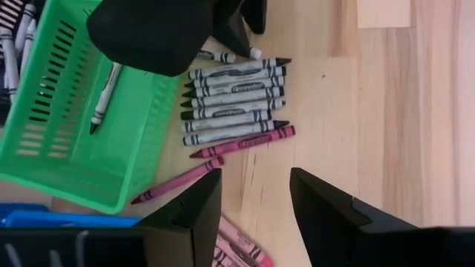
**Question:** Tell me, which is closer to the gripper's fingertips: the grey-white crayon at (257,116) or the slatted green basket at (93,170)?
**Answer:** grey-white crayon

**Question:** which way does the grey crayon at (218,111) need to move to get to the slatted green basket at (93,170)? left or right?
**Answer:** left

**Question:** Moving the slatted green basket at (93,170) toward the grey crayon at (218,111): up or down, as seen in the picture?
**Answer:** up

